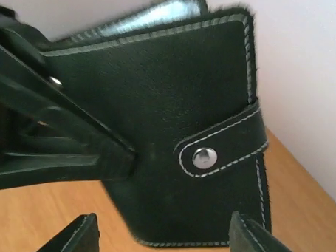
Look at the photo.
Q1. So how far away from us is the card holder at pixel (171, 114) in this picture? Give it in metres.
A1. That's 0.115 m.

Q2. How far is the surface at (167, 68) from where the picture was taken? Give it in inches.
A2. The depth is 4.2 in.

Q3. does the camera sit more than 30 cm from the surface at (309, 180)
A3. Yes.

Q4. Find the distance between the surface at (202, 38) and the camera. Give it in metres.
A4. The camera is 0.101 m from the surface at (202, 38).

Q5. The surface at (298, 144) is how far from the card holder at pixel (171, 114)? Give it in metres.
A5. Roughly 0.601 m in a straight line.

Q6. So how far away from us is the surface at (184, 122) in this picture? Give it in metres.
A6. Depth: 0.116 m.

